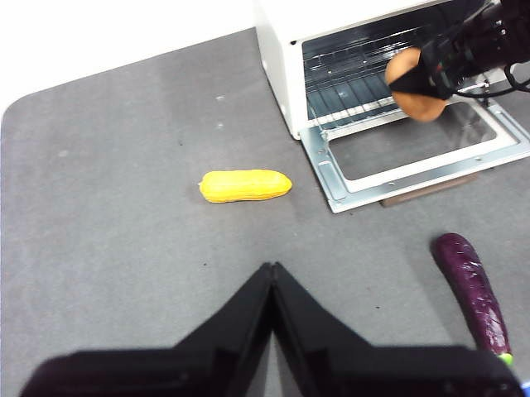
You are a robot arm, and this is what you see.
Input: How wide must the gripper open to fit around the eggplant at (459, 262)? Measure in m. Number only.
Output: 0.039
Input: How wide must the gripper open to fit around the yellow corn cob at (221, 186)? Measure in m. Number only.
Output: 0.043
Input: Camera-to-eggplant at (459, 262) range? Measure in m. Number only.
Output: 0.437
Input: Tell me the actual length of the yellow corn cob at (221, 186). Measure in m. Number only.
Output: 0.135
